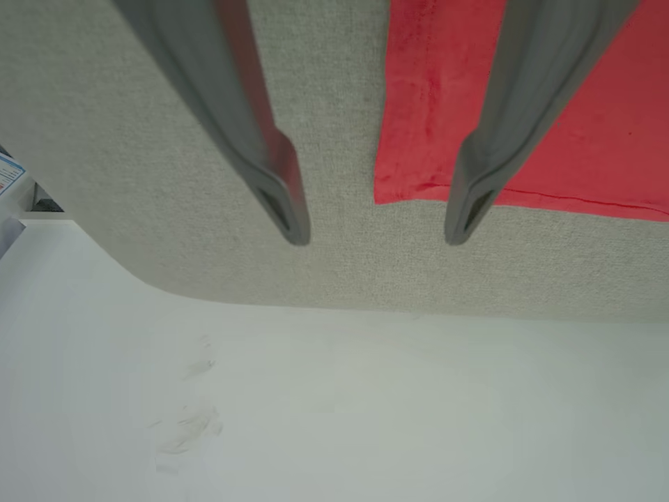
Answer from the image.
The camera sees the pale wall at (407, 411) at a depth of 491mm.
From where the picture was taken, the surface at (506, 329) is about 540mm away.
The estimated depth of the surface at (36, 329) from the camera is 663mm.
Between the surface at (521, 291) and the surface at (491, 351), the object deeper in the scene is the surface at (491, 351).
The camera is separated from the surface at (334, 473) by 462mm.
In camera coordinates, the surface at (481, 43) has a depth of 147mm.
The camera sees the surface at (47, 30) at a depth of 185mm.
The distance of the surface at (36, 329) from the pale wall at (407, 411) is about 670mm.
